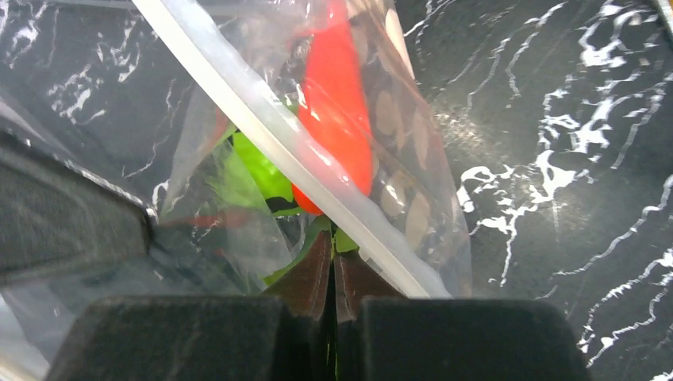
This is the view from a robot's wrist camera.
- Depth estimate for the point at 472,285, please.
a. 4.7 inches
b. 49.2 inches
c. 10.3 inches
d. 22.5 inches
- c
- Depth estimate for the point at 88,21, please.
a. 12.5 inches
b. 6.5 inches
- a
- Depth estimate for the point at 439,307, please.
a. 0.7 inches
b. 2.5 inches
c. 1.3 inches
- c
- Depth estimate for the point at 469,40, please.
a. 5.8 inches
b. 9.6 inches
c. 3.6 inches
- b
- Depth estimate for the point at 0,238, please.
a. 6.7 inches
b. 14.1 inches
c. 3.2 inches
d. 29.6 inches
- c
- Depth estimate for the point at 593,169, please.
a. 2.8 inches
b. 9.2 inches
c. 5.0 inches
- b
